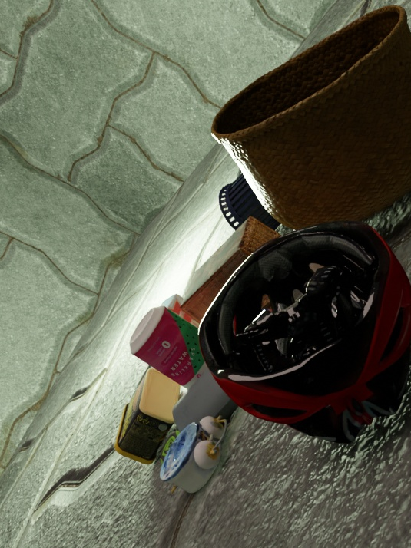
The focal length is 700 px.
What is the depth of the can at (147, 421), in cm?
121.2
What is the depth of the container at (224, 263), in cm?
119.0
